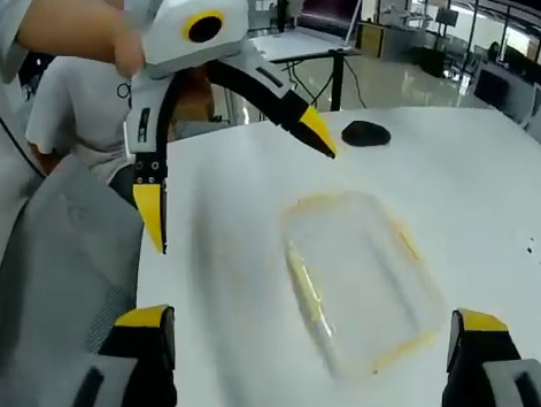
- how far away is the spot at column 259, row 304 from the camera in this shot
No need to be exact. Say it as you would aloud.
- twenty-six centimetres
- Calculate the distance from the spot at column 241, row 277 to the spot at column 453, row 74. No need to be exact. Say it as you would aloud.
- five hundred twenty-six centimetres
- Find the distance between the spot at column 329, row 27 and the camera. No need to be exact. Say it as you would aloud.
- fifty-three centimetres
